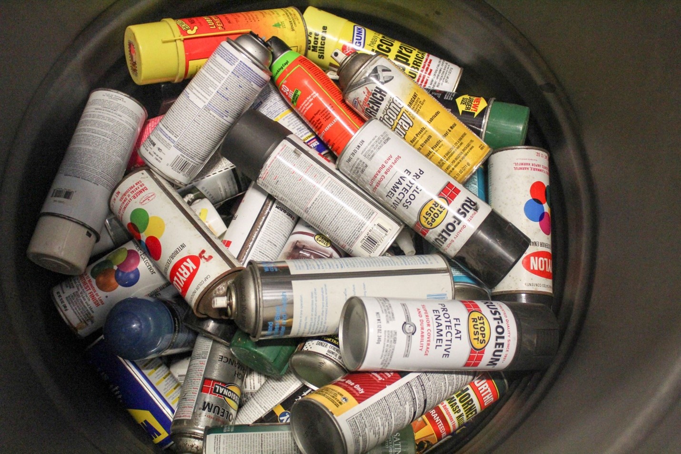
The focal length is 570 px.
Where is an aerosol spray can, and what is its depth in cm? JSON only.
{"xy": [324, 289], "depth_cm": 51.5}
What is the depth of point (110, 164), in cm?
57.2
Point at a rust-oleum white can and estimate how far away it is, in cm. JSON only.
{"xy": [446, 335], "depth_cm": 49.3}
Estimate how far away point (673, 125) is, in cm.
50.2
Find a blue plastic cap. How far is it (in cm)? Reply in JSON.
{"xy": [138, 327], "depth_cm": 52.7}
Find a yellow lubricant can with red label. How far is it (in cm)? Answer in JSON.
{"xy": [201, 41], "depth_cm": 58.9}
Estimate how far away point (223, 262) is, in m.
0.530
